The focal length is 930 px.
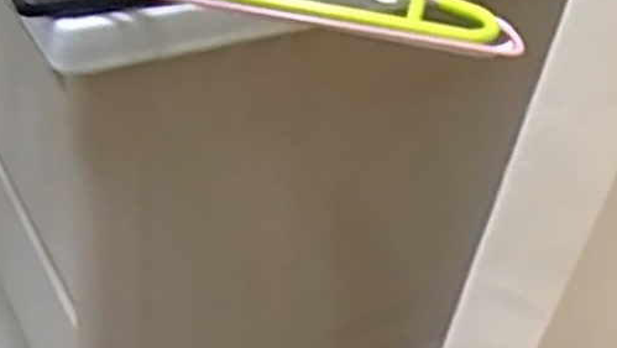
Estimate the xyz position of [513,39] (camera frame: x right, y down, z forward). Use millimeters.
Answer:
(97, -64, 454)

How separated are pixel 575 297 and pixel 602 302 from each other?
1.1 cm

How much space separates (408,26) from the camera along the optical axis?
44.4cm

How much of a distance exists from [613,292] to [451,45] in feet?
0.452

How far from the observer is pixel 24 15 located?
454mm

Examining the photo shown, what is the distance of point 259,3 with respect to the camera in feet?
1.482

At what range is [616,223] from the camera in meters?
0.342

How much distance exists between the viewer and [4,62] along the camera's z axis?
1.278 m

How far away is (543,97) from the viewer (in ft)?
1.251

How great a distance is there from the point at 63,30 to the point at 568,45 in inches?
9.82

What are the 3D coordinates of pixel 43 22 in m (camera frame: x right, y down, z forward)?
(-0.134, -0.076, 0.461)

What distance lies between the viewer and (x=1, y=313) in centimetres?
140.0

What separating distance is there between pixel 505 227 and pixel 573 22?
104mm

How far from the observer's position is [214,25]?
494 mm

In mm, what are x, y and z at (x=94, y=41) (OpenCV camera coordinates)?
(-111, -69, 476)

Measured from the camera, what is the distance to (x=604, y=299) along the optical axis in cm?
36.7
